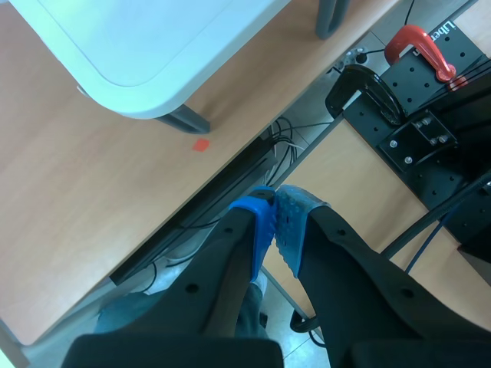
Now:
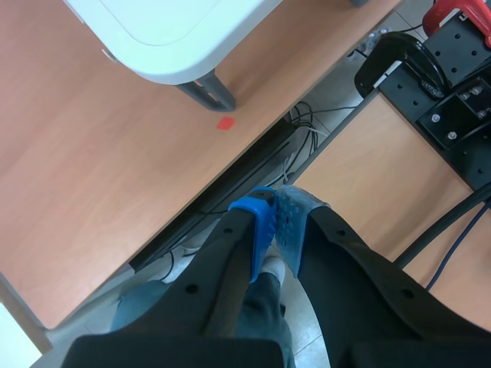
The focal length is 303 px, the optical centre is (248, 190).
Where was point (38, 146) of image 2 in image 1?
[19, 163]
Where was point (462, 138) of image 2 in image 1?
[417, 162]
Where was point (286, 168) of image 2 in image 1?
[267, 180]
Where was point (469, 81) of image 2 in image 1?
[420, 112]
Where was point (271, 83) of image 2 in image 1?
[244, 108]
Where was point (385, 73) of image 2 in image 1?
[350, 100]
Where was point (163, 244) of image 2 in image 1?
[144, 257]
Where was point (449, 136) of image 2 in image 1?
[406, 161]
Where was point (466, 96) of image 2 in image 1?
[419, 125]
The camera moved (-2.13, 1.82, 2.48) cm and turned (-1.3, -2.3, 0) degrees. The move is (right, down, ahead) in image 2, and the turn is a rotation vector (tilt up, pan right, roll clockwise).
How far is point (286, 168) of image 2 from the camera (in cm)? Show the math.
In image 1: (267, 180)
Lens distortion: small
Corrected for the turn = (267, 180) rotated by (1.3, 2.3, 0) degrees = (279, 173)
Disparity in x = 279 - 286 = -7 px, too small to triangulate
Estimated depth ≈ 103.8 cm
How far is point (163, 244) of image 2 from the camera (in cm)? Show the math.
In image 1: (144, 257)
Lens distortion: small
Corrected for the turn = (144, 257) rotated by (1.3, 2.3, 0) degrees = (158, 249)
Disparity in x = 158 - 163 = -5 px, too small to triangulate
Estimated depth ≈ 68.5 cm
